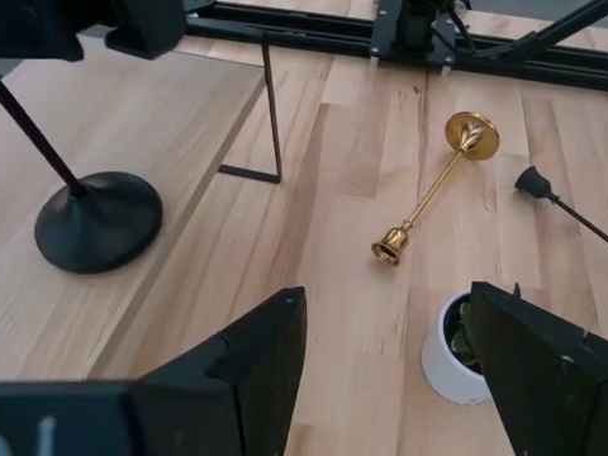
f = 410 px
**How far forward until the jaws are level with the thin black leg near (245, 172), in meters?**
0.367

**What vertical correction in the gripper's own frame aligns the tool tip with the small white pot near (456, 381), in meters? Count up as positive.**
-0.158

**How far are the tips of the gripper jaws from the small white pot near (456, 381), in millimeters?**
233

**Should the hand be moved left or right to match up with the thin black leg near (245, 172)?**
left

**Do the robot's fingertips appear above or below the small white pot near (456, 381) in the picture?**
above

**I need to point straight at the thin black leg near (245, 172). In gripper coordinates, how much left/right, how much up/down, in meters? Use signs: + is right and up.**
-0.136, -0.042

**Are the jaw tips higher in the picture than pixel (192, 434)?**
yes

